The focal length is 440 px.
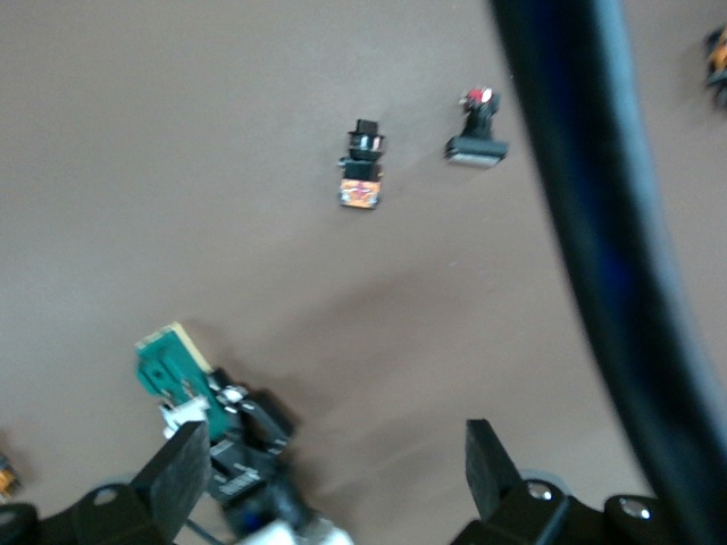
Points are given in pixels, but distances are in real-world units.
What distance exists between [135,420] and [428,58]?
48.1cm

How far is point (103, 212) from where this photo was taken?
428mm

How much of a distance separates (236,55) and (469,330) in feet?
1.14

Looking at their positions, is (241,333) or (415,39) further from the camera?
(241,333)

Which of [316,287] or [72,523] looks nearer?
[72,523]

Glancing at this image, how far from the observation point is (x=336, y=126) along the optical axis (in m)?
0.41

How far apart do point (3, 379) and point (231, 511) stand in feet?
0.93

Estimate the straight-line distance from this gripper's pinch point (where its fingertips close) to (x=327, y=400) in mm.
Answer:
321

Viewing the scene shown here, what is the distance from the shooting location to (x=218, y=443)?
44.2cm

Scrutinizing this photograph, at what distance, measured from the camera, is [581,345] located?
0.46 metres

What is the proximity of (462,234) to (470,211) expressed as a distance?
0.02 m

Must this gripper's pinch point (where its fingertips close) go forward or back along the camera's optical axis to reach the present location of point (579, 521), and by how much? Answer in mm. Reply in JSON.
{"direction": "back", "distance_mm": 64}

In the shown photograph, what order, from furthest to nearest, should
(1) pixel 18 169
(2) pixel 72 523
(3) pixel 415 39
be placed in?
(1) pixel 18 169
(3) pixel 415 39
(2) pixel 72 523

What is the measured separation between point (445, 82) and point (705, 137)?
0.25 m

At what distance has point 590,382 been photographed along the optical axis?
46.6 cm

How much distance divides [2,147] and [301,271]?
306mm

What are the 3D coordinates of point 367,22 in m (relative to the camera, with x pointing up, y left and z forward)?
(0.224, -0.001, 0.388)

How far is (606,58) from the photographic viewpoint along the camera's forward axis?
0.552ft

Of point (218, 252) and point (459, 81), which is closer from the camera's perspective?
point (459, 81)

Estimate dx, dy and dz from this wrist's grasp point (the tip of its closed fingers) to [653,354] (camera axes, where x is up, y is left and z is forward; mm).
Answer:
(25, -133, 22)

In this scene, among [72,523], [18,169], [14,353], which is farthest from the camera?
[14,353]

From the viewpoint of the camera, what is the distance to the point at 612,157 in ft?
0.57

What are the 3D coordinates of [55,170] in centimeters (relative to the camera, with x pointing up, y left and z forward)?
(10.0, 30.0, 41.9)

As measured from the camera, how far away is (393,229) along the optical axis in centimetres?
43.0

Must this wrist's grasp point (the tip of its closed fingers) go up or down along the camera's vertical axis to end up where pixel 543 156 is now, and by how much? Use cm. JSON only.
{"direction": "up", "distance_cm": 10.7}

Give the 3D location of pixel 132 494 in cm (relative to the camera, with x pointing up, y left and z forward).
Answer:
(-5.6, 5.9, 11.0)

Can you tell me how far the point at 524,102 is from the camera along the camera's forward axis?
0.17 m
